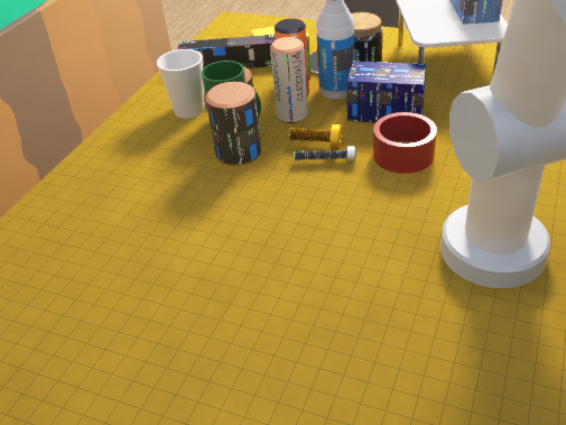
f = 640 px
Measure how far the bolt at column 327, row 155 and the can at column 234, row 122 are from each other. -> Approximately 14.9 centimetres.
How far from the spot at column 178, row 82 is the spot at column 198, row 108? -> Close to 6.7 centimetres.
what depth is the can at column 234, row 122 at -> I'd say 94.2 centimetres.
